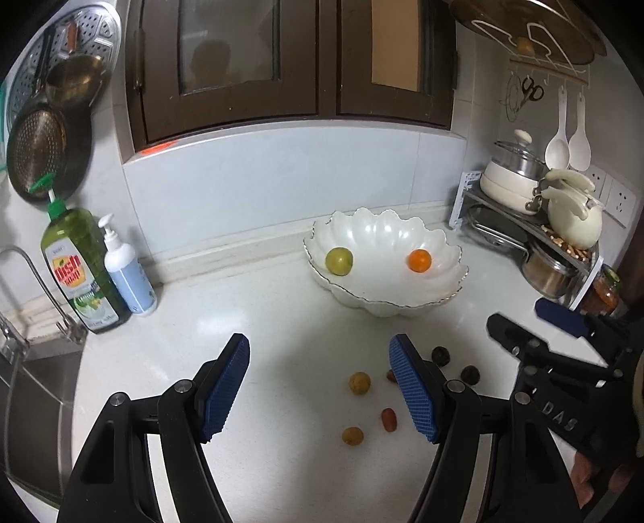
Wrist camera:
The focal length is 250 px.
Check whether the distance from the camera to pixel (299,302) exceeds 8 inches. yes
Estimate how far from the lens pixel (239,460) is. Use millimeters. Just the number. 205
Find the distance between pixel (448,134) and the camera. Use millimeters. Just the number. 510
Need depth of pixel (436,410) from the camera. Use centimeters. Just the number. 6.2
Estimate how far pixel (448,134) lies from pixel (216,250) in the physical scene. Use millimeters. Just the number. 629
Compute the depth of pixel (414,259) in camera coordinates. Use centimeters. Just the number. 43.6
